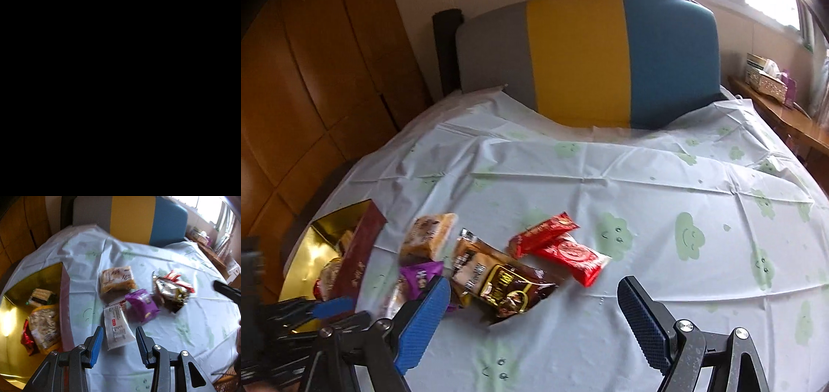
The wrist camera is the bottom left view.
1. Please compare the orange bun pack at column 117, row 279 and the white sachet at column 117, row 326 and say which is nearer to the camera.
The white sachet, it seems.
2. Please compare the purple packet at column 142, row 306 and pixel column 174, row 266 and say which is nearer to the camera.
The purple packet at column 142, row 306, it seems.
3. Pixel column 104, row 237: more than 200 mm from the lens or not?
Yes
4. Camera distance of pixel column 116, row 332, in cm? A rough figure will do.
It's about 15 cm away.
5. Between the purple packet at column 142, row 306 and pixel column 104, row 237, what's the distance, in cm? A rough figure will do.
The distance is about 42 cm.
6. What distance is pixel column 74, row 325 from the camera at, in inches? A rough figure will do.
It's about 6 in away.
